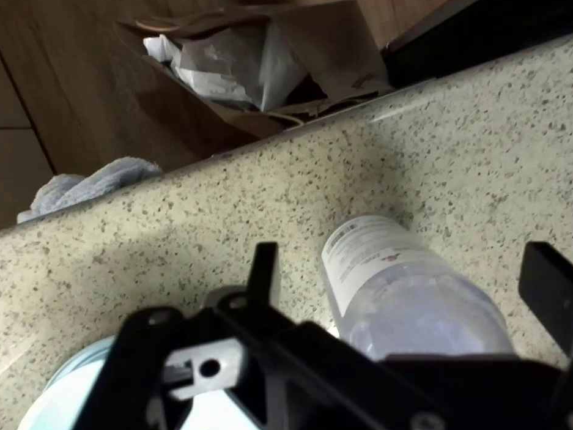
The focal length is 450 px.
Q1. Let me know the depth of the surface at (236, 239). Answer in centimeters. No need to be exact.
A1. It's about 38 cm away.

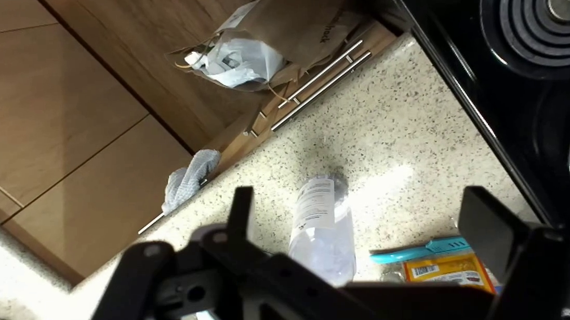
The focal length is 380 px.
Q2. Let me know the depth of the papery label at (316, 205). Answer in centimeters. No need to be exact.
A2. It's about 49 cm away.

